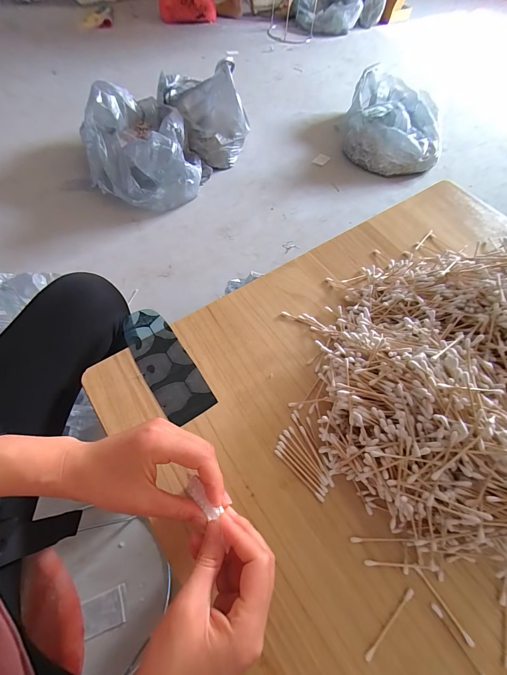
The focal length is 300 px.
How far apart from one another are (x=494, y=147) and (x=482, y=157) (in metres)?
0.121

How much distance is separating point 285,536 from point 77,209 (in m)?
1.437

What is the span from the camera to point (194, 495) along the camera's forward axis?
252mm

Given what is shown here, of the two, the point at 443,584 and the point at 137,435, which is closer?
the point at 137,435

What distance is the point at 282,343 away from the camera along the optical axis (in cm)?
40.9

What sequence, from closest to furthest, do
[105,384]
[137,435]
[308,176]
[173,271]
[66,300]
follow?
[137,435] < [105,384] < [66,300] < [173,271] < [308,176]

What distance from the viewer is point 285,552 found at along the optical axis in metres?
0.299

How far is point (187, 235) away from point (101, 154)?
0.489m

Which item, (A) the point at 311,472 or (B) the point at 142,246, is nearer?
(A) the point at 311,472

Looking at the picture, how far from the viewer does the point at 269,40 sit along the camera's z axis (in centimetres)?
205.5

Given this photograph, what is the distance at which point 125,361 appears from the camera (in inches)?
15.05

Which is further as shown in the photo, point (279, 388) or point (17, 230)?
point (17, 230)

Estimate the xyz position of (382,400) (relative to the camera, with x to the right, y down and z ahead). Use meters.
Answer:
(0.137, 0.067, 0.317)

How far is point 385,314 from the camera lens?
0.411 meters

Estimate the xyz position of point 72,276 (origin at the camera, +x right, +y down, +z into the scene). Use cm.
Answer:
(-25.4, -8.6, 41.8)

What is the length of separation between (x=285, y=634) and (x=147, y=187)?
4.580 feet

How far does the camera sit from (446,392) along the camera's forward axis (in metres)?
0.289

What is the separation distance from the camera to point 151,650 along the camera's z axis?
187 millimetres

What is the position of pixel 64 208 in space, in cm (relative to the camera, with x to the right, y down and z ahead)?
(-80.7, -55.3, 127.0)

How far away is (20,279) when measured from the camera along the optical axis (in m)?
0.745

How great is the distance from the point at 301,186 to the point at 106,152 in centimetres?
84.3

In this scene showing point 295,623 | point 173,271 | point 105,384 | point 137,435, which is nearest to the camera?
point 137,435

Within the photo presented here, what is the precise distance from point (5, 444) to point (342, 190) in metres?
1.526
